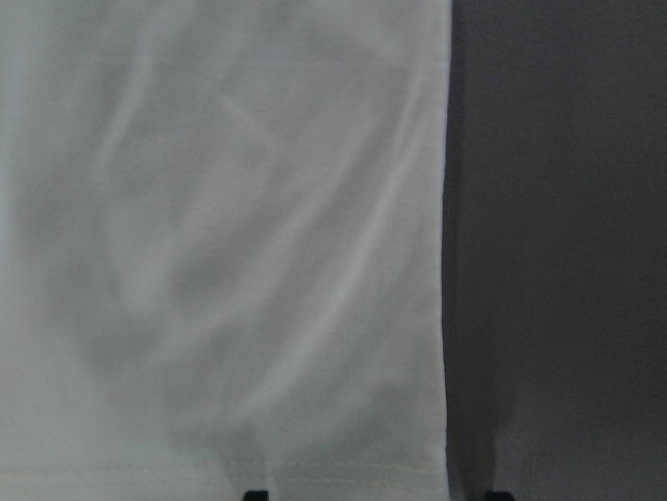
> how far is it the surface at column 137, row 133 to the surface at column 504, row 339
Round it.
0.12 metres
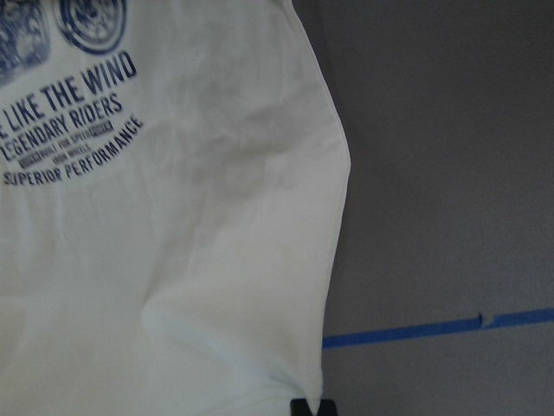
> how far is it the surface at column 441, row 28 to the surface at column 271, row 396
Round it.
0.23 metres
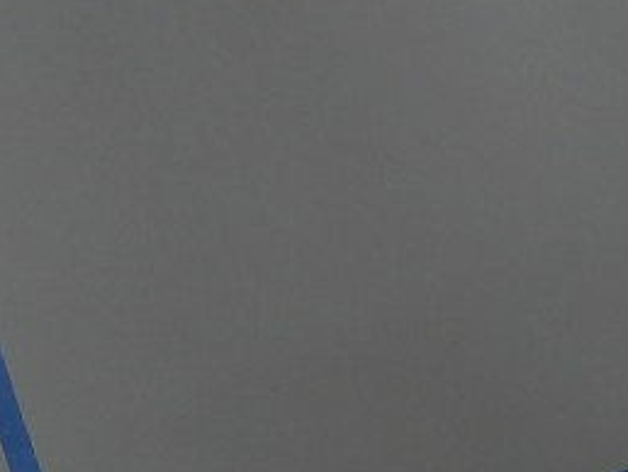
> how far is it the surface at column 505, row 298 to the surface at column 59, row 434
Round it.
0.16 metres
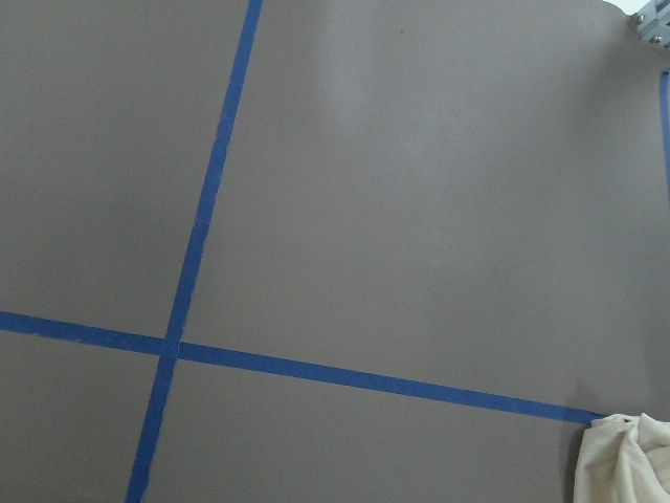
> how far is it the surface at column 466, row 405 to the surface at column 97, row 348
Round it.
0.23 metres
